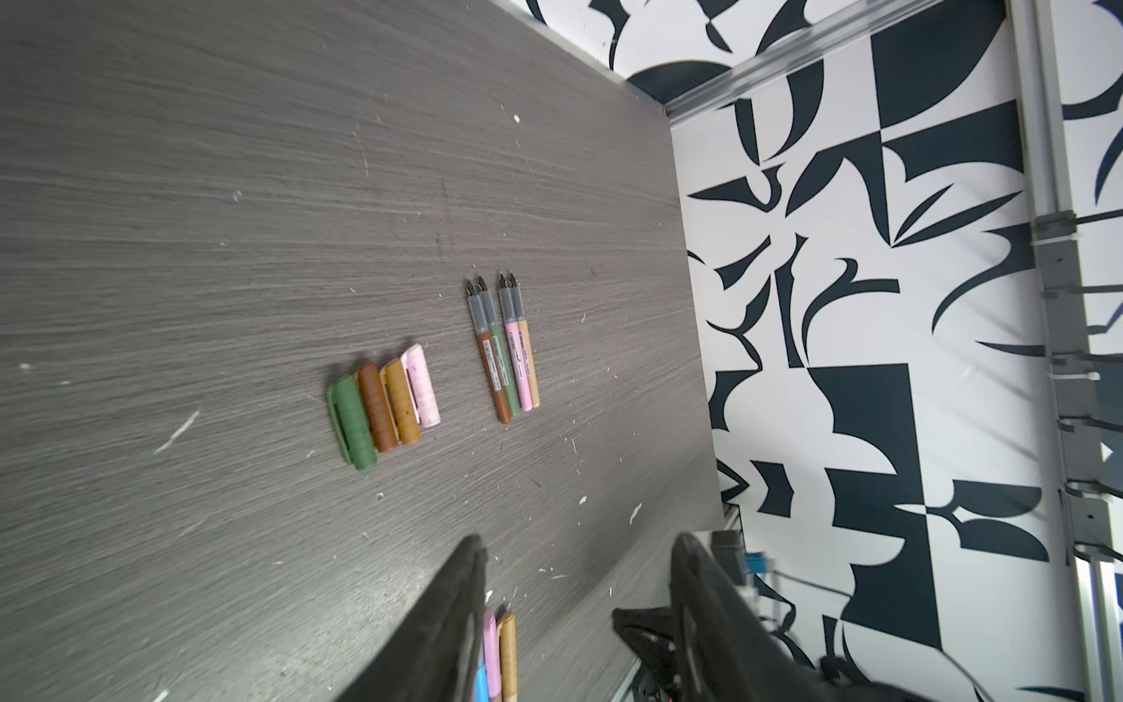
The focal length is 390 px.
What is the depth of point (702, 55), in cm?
62.2
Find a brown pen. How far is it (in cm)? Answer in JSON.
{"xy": [485, 340], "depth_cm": 34.3}
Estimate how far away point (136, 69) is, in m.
0.20
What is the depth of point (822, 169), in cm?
63.0
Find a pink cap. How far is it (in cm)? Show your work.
Pixel: (415, 364)
Edge pixels: (409, 347), (432, 426)
Apparent size = √((432 − 409)² + (426 − 347)²) = 82 px
Actual size ≈ 5.8 cm
Depth = focal length × actual size ÷ apparent size = 390 × 5.8 ÷ 82 = 27.6 cm
